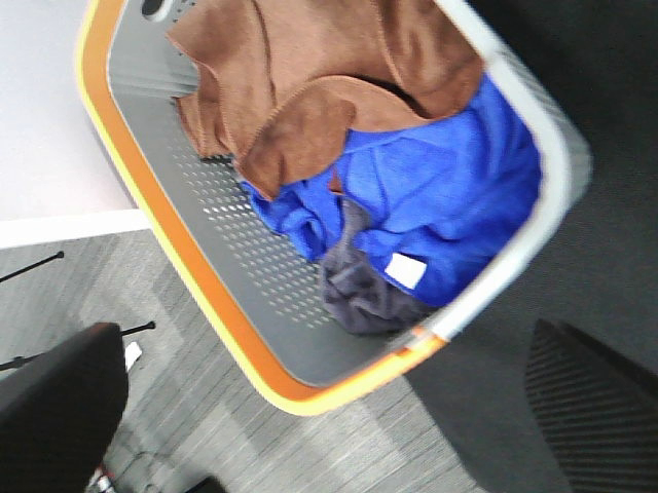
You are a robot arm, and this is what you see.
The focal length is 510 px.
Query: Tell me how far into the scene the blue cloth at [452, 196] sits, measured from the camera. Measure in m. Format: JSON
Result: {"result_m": 0.375}
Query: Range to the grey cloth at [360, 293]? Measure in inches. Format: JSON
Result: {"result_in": 17.2}
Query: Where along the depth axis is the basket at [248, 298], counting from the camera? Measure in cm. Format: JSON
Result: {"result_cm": 39.6}
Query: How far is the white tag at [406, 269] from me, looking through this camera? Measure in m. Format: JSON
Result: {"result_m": 0.406}
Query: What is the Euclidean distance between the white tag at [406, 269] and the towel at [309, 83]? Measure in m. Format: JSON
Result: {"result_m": 0.164}
